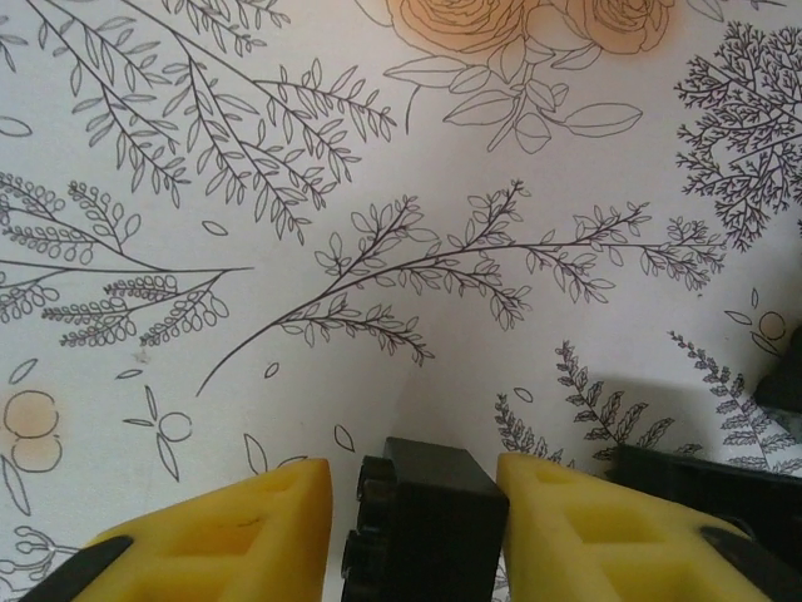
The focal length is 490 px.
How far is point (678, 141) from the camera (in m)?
0.122
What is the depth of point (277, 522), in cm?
6.8
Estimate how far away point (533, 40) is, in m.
0.118
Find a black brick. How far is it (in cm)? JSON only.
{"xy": [425, 522], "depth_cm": 8.1}
